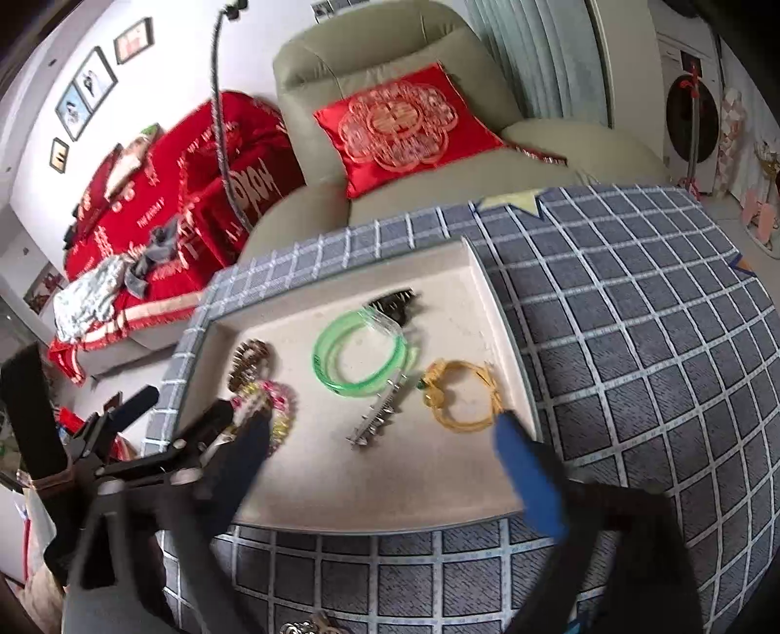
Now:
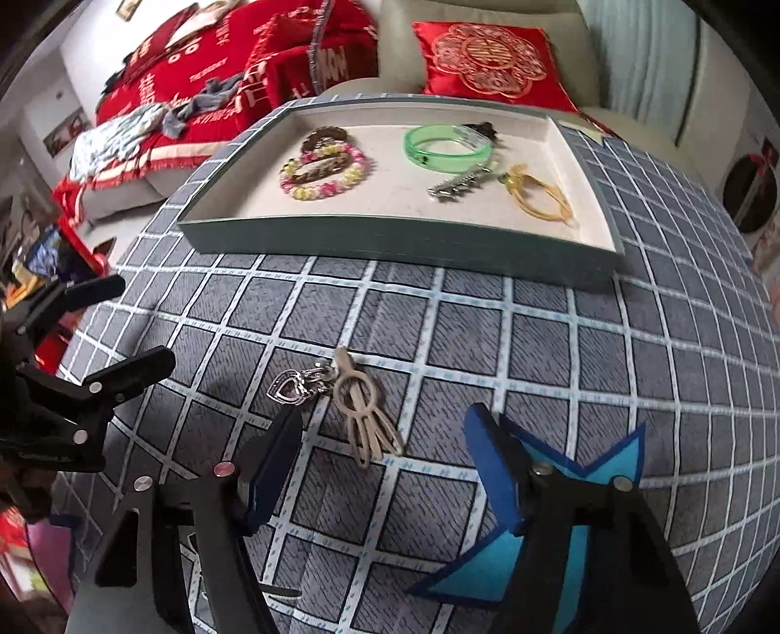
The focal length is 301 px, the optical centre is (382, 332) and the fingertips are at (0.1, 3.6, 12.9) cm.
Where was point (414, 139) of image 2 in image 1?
[327, 344]
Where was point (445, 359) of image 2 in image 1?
[391, 611]
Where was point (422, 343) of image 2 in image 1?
[371, 601]
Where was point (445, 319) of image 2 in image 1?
[386, 580]
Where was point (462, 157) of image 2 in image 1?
[374, 379]
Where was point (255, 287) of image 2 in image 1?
[243, 554]
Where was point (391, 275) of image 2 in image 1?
[336, 546]
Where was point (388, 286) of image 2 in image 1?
[336, 556]
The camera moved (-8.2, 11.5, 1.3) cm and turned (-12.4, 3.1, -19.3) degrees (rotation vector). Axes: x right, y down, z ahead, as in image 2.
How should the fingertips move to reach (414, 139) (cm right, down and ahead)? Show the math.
Same point in image 1: (327, 344)
Lens distortion: too large to triangulate
Depth by eye ~ 22.7 cm
Right of the camera ~ 2.9 cm
Down from the camera ~ -17.3 cm
Offset = (right, down, depth) - fingertips = (2.9, -17.3, 22.7) - (0.1, 3.6, 12.9) = (2.8, -20.9, 9.8) cm
Between the fingers? no
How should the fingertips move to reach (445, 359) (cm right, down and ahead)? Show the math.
Same point in image 1: (391, 611)
Lens distortion: too large to triangulate
Depth by eye ~ 13.9 cm
Right of the camera = (x - centre x) * depth / focal length = (445 - 382) * 13.9 / 301 = 2.9 cm
Down from the camera = (y - centre y) * depth / focal length = (359 - 332) * 13.9 / 301 = 1.2 cm
Offset = (right, down, depth) - fingertips = (2.9, 1.2, 13.9) - (0.1, 3.6, 12.9) = (2.8, -2.4, 1.0) cm
Between the fingers? no
